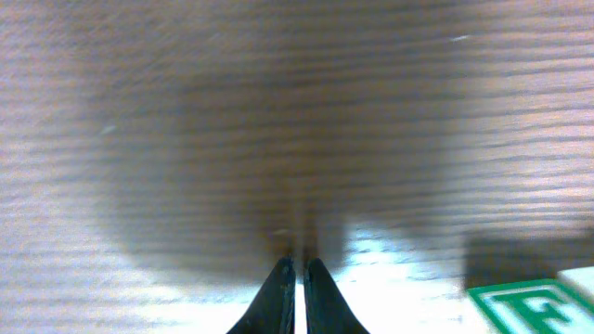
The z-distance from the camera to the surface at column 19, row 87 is 8 cm.
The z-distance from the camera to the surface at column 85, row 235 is 9 cm.
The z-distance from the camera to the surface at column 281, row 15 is 8 cm.
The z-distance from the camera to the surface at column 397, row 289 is 10 cm.
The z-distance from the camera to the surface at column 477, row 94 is 8 cm.
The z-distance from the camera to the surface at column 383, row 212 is 9 cm.
